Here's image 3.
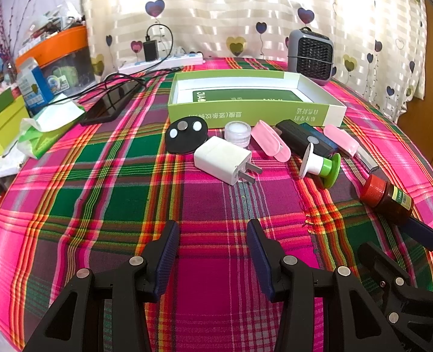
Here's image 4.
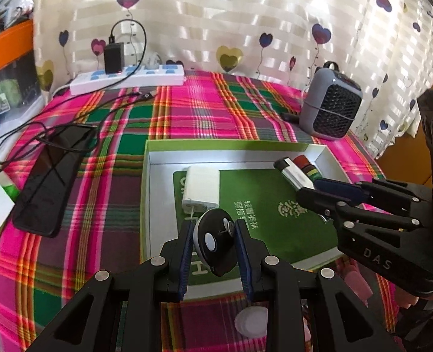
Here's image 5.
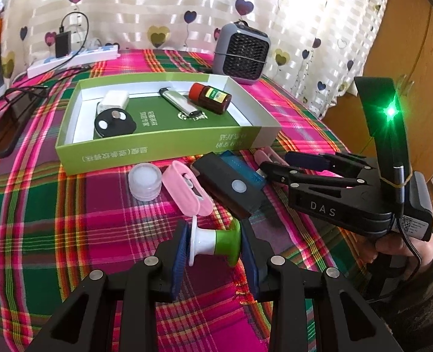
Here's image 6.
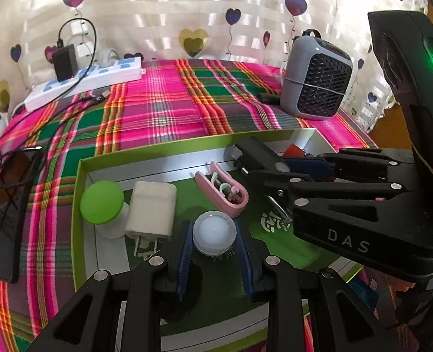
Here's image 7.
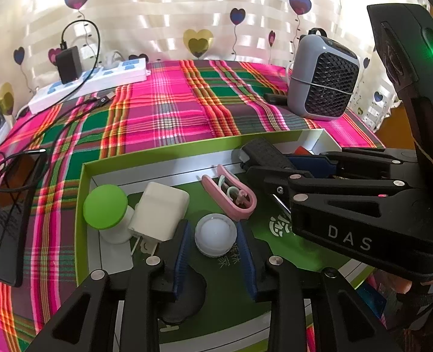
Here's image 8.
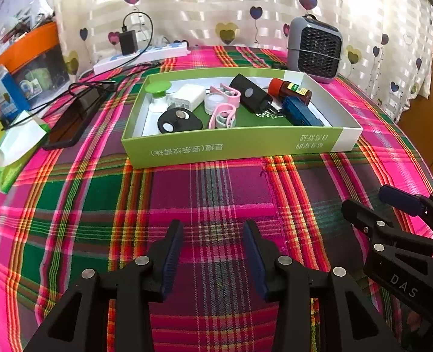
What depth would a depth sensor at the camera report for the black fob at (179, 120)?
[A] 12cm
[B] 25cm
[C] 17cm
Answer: C
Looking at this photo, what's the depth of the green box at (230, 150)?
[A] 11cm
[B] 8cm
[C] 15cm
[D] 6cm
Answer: C
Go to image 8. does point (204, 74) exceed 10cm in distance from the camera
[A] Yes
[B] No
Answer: A
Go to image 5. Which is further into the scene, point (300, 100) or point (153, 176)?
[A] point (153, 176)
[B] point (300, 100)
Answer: B
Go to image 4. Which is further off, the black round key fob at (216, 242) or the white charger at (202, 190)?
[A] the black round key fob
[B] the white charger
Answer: B
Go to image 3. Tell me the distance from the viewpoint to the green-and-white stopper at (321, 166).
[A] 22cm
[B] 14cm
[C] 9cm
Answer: B
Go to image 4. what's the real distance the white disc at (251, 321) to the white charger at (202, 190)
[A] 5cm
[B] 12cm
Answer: B
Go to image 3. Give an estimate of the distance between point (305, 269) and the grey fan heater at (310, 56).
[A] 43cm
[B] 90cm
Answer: A
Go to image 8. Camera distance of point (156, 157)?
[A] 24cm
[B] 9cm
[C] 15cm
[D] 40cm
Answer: C
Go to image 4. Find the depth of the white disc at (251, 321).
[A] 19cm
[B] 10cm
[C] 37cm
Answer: B
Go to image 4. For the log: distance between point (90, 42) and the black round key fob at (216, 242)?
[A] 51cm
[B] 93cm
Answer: A
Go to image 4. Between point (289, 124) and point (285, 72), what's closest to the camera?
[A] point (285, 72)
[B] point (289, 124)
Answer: B
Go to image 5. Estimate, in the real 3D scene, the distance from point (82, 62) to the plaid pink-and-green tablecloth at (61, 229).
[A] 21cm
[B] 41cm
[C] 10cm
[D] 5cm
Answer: B
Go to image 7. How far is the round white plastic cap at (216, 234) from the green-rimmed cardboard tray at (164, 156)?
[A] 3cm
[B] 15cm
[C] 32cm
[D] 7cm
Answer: D
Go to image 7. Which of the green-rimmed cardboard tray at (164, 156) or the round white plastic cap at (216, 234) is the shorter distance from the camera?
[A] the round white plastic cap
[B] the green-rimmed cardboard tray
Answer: A
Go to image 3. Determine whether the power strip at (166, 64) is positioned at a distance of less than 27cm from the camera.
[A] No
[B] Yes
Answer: A
